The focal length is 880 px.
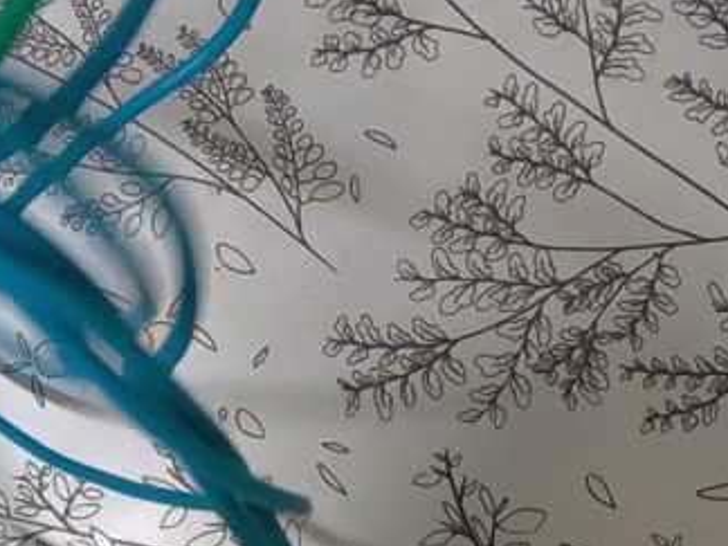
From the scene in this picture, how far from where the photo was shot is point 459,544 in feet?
0.400

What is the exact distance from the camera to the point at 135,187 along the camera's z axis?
130 millimetres

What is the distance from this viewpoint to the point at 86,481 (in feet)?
0.423

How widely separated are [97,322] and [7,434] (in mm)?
22

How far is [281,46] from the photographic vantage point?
0.129 metres

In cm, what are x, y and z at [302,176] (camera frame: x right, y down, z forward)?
(-0.9, -1.4, 12.7)

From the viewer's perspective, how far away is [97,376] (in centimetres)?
12.9

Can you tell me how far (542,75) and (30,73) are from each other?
76 millimetres

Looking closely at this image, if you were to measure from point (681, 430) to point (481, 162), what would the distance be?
0.046 meters

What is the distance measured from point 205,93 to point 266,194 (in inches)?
0.69

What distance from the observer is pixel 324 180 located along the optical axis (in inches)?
5.00

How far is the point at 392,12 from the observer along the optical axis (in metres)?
0.127

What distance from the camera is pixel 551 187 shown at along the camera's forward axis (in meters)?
0.123

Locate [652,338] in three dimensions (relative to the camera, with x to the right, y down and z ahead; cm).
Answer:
(4.0, 0.9, 12.0)

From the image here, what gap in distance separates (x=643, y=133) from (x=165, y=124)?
2.72 inches

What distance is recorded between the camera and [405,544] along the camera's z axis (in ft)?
0.402

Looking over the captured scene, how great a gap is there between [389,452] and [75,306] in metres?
0.050

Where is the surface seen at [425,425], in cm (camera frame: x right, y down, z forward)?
(0.9, 2.1, 12.3)
